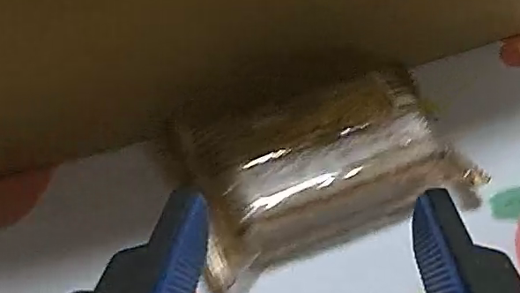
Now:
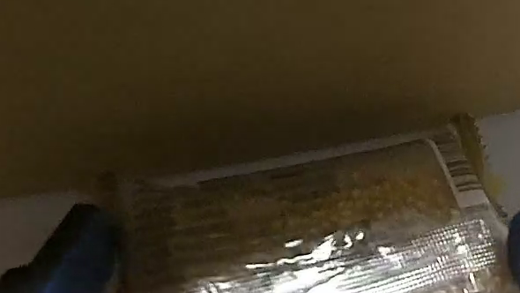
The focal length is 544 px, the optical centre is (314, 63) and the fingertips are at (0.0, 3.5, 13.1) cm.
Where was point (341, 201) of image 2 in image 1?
[323, 109]
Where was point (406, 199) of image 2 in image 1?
[365, 103]
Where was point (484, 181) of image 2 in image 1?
[417, 97]
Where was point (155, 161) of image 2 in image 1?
[197, 106]
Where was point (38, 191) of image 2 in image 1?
[122, 145]
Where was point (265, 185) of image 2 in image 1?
[273, 107]
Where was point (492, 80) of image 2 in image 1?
[413, 33]
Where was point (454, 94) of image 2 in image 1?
[389, 45]
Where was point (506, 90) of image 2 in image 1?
[427, 41]
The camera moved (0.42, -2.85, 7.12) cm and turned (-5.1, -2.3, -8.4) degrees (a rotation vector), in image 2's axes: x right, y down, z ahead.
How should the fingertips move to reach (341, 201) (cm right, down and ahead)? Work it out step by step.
In image 1: (323, 109)
Lens distortion: small
Corrected for the turn = (323, 109) rotated by (5.1, 2.3, 8.4) degrees = (341, 63)
Parallax in y = 63 − 201 = -138 px
Pixels from centre = 63 − 63 = 0 px
Depth = (focal length × move down − pixels from centre × move ahead) / parallax = (544 × (-2.85) − 0 × 7.12) / (-138) = (-1550.4 − 0) / (-138) = -1550.4 / (-138) = 11.2 cm
Right of the camera = (x − centre x) × depth / focal length = (341 − 314) × 11.2 / 544 = 0.6 cm
Down from the camera = (y − centre y) × depth / focal length = (201 − 63) × 11.2 / 544 = 2.8 cm
Offset = (right, down, depth) − fingertips = (0.6, 2.8, 11.2) − (0.0, 3.5, 13.1) = (0.6, -0.7, -1.9) cm
Between the fingers? maybe
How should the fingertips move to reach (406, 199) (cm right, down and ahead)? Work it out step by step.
In image 1: (365, 103)
Lens distortion: small
Corrected for the turn = (365, 103) rotated by (5.1, 2.3, 8.4) degrees = (384, 63)
Parallax in y = 63 − 199 = -136 px
Pixels from centre = 63 − 63 = 0 px
Depth = (focal length × move down − pixels from centre × move ahead) / parallax = (544 × (-2.85) − 0 × 7.12) / (-136) = (-1550.4 − 0) / (-136) = -1550.4 / (-136) = 11.4 cm
Right of the camera = (x − centre x) × depth / focal length = (406 − 314) × 11.4 / 544 = 1.9 cm
Down from the camera = (y − centre y) × depth / focal length = (199 − 63) × 11.4 / 544 = 2.9 cm
Offset = (right, down, depth) − fingertips = (1.9, 2.9, 11.4) − (0.0, 3.5, 13.1) = (1.9, -0.6, -1.7) cm
Between the fingers? maybe
